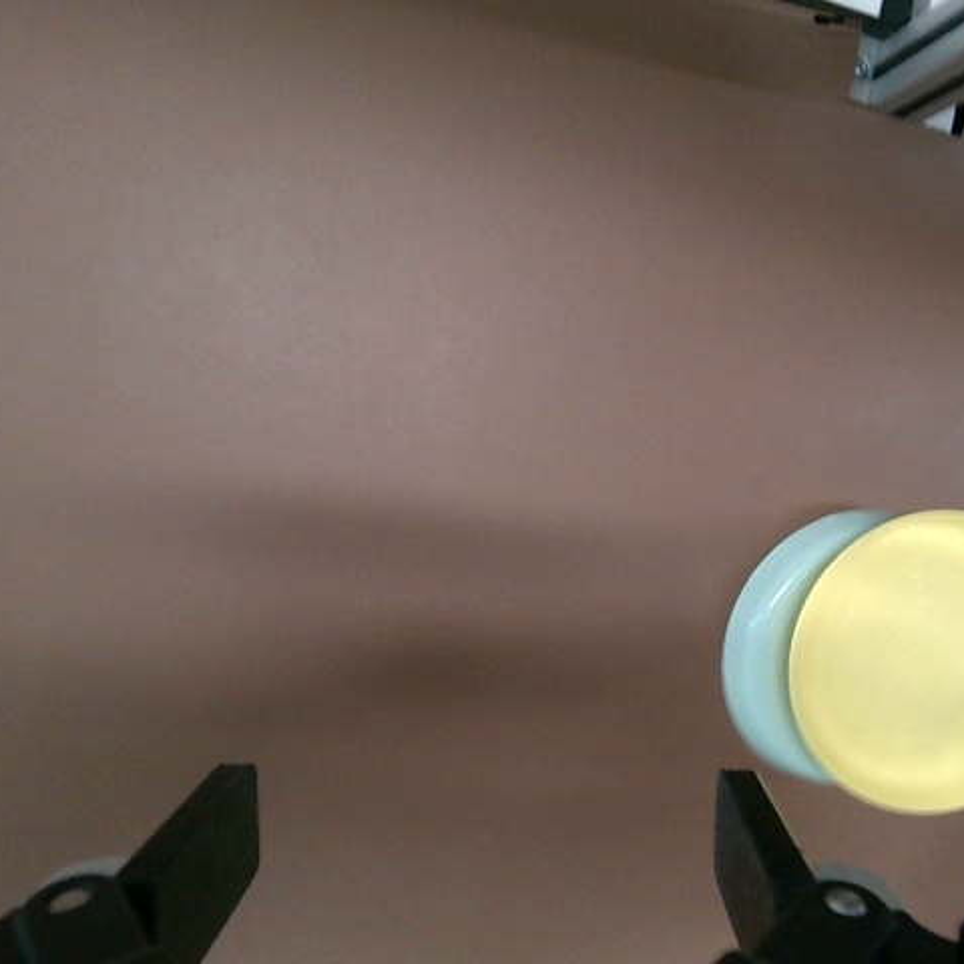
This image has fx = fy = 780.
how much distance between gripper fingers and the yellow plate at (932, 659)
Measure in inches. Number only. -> 14.6
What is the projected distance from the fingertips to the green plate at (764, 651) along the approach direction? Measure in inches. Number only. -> 11.2
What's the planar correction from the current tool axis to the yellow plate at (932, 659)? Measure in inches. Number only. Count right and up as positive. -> (9.4, -2.4)
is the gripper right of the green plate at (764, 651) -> no
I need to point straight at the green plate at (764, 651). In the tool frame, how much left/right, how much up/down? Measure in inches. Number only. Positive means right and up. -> (5.5, -2.2)
